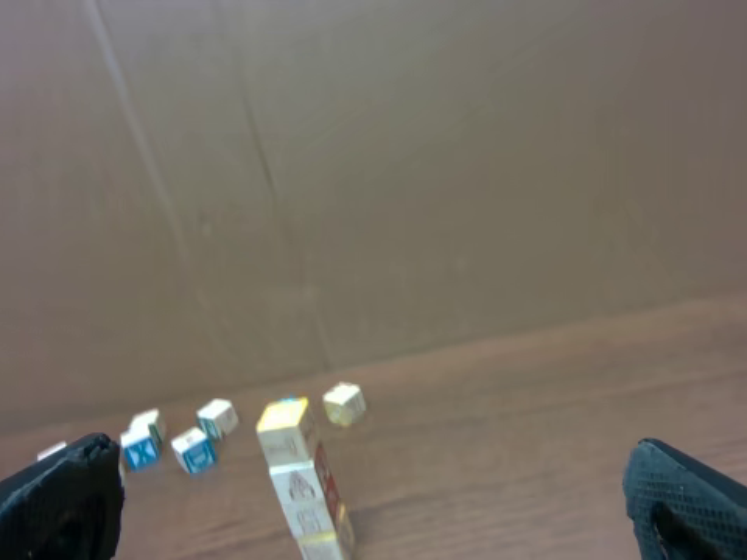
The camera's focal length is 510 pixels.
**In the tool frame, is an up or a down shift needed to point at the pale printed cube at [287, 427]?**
down

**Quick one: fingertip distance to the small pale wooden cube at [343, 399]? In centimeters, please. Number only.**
43.3

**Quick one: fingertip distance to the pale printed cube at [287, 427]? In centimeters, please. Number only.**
23.9

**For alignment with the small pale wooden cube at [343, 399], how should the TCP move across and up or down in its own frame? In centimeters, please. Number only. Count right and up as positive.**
-4.5, -25.6

